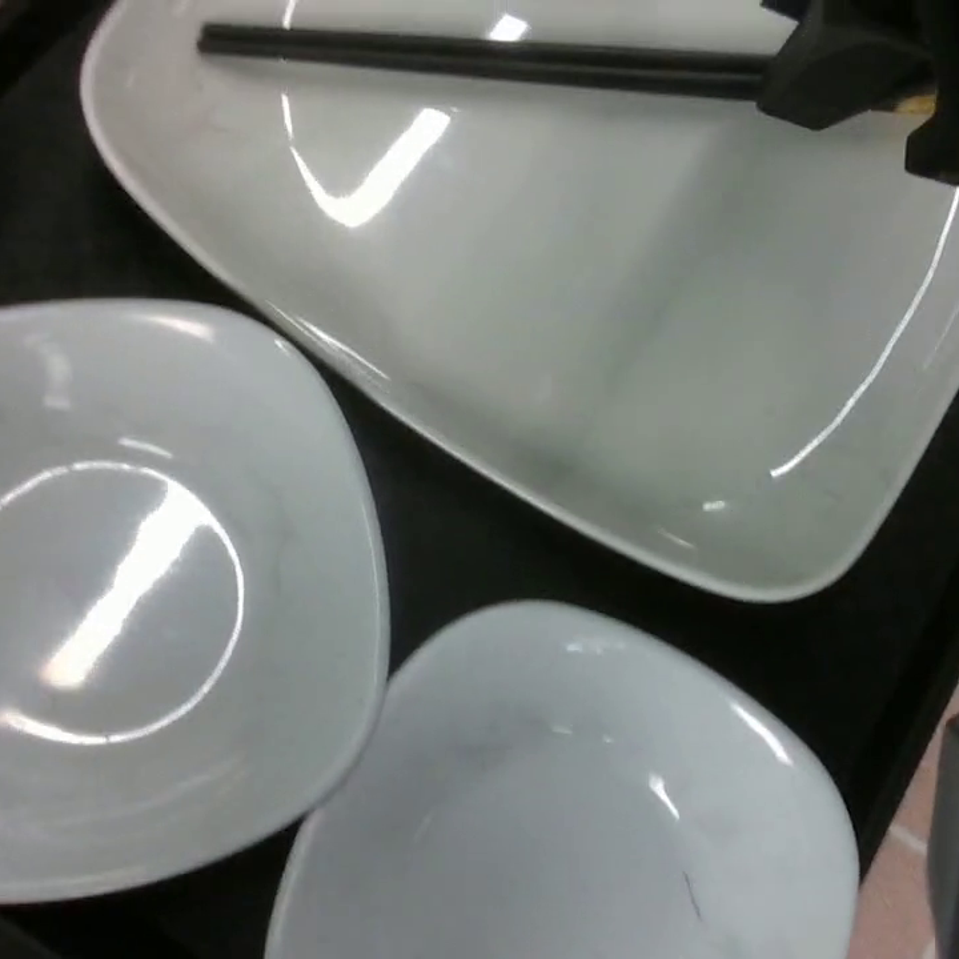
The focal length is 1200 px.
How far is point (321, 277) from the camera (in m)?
0.32
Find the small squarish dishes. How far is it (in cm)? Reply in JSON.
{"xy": [67, 601], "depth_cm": 28.0}
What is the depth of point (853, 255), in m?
0.36
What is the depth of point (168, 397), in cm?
28.6
